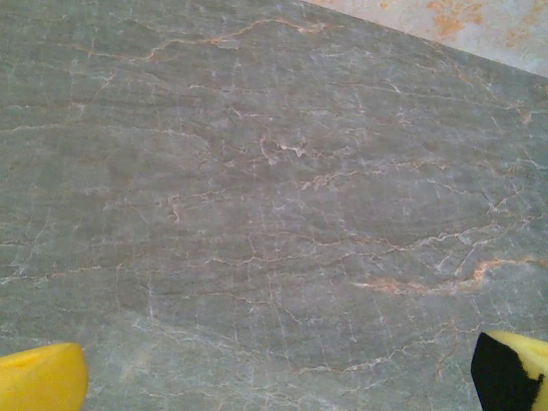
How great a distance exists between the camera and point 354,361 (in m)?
0.238

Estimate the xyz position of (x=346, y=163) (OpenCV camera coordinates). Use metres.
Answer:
(0.058, -0.034, 0.320)

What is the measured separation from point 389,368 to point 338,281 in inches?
2.41

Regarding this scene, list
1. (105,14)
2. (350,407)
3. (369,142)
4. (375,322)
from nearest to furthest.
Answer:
(350,407)
(375,322)
(369,142)
(105,14)

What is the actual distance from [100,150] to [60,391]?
23.2 cm

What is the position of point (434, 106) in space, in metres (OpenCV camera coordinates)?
(0.154, -0.095, 0.378)

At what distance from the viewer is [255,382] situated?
0.222m

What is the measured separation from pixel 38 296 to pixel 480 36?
473 mm

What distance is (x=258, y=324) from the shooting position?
0.788 feet

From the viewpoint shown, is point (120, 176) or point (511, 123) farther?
point (511, 123)

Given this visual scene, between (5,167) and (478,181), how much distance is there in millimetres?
364

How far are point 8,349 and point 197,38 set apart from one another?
0.295m

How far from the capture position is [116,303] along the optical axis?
0.763ft

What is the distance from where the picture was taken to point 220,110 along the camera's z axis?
0.328 metres

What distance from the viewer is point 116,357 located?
0.712ft

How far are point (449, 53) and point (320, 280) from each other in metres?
0.319

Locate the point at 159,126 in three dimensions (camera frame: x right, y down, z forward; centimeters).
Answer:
(-8.9, -6.2, 30.8)

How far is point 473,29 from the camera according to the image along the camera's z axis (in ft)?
1.377

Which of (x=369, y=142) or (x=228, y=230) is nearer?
(x=228, y=230)

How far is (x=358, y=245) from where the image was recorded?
0.282m

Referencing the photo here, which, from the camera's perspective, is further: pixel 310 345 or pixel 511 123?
pixel 511 123

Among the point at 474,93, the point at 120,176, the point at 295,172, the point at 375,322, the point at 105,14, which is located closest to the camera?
the point at 375,322

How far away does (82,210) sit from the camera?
0.853 feet
